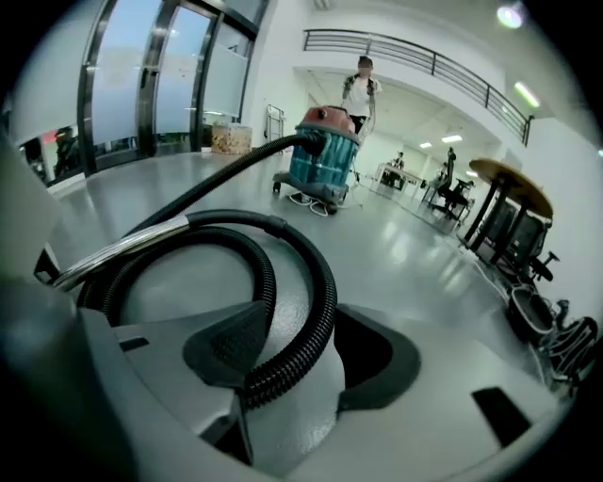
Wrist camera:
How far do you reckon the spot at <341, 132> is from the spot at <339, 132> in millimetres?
10
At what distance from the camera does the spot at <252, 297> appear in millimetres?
230
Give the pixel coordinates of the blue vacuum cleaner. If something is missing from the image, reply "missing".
<324, 155>
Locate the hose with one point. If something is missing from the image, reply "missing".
<321, 321>
